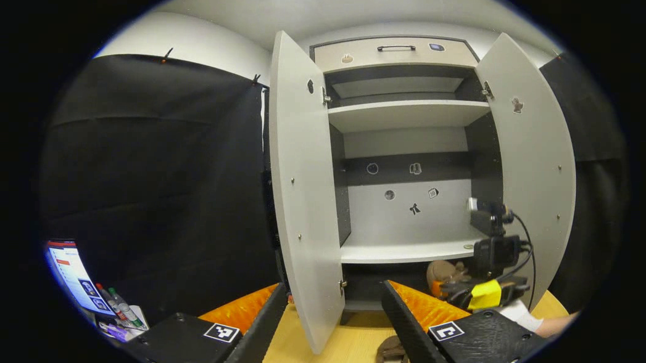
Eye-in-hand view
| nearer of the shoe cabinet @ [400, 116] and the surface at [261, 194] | The shoe cabinet @ [400, 116] |
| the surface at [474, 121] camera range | 46.1 centimetres |
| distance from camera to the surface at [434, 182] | 58.8 centimetres |
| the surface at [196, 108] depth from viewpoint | 71.6 centimetres |
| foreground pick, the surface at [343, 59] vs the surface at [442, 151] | The surface at [343, 59] |
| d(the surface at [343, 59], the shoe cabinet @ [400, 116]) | 25.6 centimetres |
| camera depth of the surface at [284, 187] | 26.3 centimetres |
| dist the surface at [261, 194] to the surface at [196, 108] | 61.8 centimetres |
